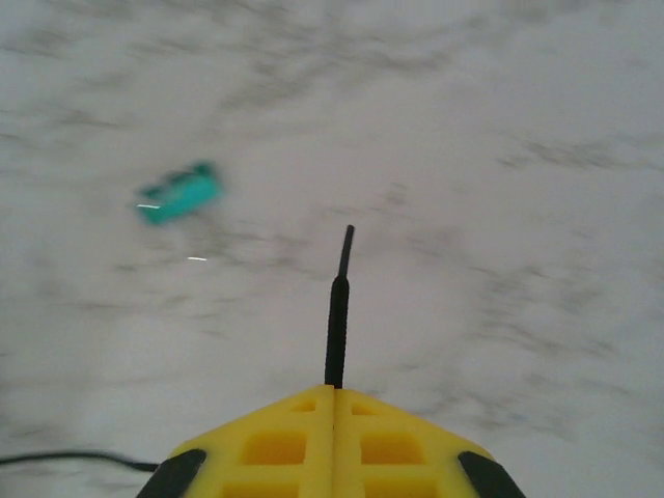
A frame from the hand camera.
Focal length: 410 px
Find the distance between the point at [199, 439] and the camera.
6.8 cm

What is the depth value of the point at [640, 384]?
21.8 cm

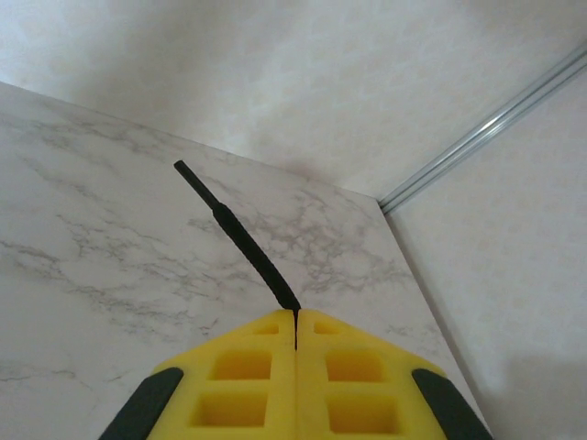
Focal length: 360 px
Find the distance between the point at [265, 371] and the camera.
7.3 cm

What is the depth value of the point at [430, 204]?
88.6 cm

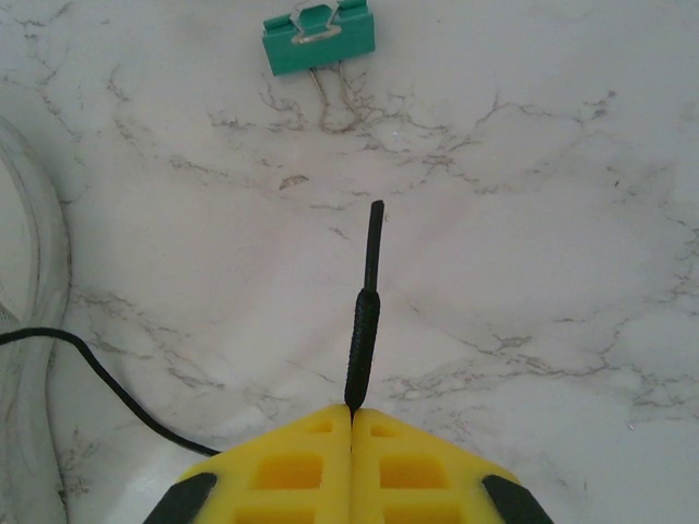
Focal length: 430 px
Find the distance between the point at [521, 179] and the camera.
20.4 cm

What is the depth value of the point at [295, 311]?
21.0 cm

